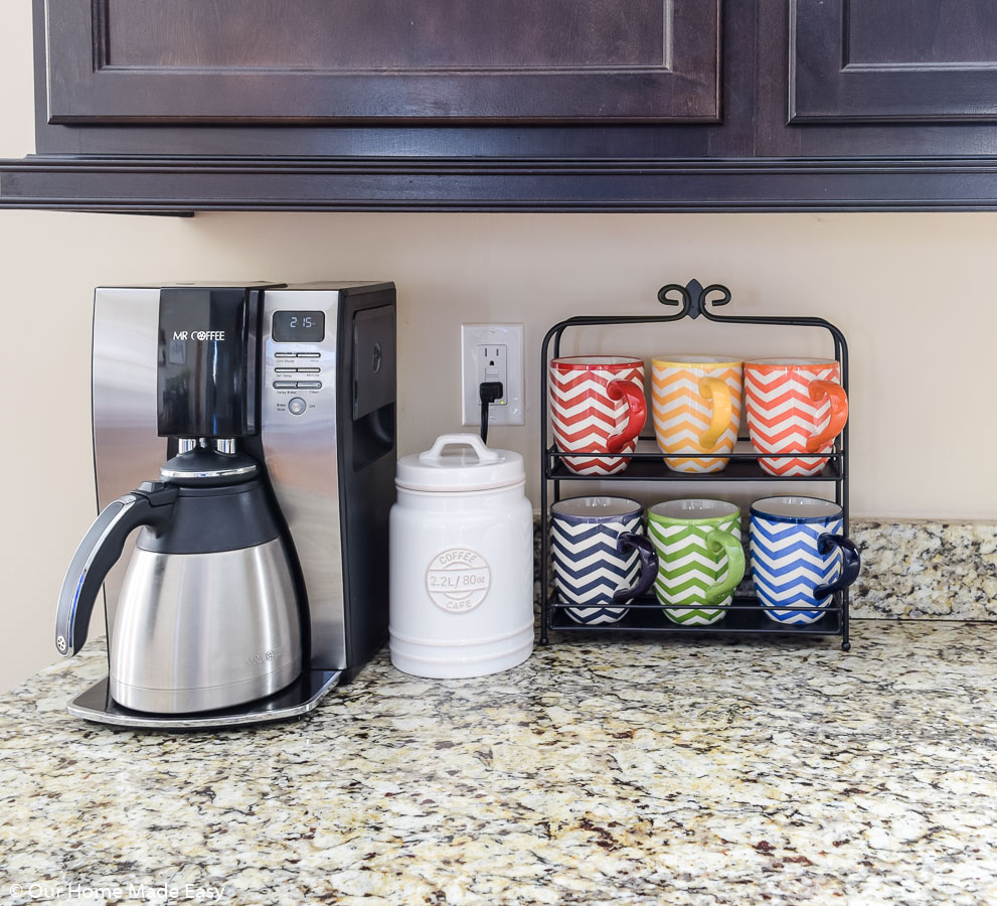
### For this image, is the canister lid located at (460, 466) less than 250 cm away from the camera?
yes

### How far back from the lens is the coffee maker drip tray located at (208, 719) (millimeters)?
Approximately 1318 mm.

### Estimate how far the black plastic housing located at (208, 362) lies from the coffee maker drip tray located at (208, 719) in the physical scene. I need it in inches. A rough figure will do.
Roughly 12 in in a straight line.

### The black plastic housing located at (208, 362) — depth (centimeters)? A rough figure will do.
Close to 134 cm.

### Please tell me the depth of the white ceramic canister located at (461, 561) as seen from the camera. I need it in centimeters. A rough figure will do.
I'd say 142 cm.

